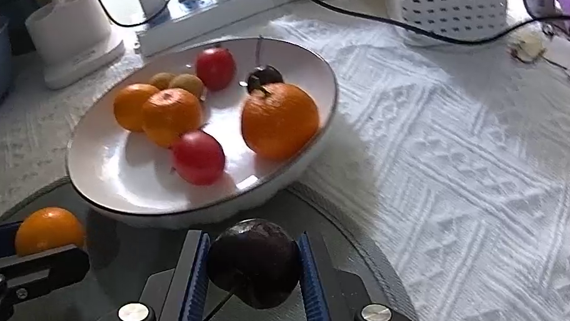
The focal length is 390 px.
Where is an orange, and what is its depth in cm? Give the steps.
Position in the image: (280, 118)
Edges: (249, 147), (305, 92)
Apparent span = sqrt((305 - 249)^2 + (147 - 92)^2) = 78 px
True span: about 4.2 cm
Distance = focal length * true span / apparent span = 390 * 4.2 / 78 = 21.0 cm
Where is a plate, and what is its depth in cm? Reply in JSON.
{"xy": [124, 174], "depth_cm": 23.9}
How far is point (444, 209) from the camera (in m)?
0.175
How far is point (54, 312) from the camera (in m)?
0.178
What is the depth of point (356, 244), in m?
0.173
